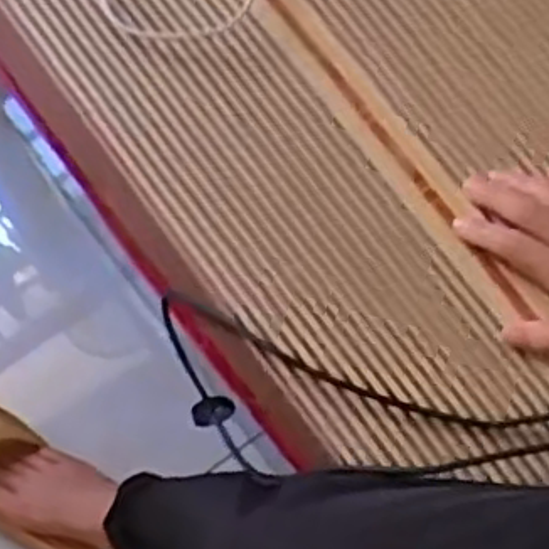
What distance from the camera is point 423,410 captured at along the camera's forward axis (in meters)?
0.60

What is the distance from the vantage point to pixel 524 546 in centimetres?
50.9

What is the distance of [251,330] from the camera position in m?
0.65

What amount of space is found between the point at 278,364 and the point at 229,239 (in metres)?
0.10

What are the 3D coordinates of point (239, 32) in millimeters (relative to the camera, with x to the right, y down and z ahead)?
(-22, -161, 714)

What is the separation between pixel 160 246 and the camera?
67.5cm

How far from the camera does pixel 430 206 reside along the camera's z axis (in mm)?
651

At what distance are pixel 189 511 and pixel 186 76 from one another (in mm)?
331

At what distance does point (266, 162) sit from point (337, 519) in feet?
0.84

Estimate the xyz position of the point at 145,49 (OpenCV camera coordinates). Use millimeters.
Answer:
(-86, -149, 717)

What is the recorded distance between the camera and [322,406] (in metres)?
0.61

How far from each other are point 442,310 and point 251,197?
0.494 ft

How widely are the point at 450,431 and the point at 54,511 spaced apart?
54.2cm

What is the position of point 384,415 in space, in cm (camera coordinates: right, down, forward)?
(6.7, 8.6, 60.5)

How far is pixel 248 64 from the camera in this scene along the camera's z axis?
70.6 cm

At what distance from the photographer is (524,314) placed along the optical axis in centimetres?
61.5

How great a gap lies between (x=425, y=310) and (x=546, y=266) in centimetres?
8.0

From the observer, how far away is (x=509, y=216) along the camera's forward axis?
63.1 centimetres
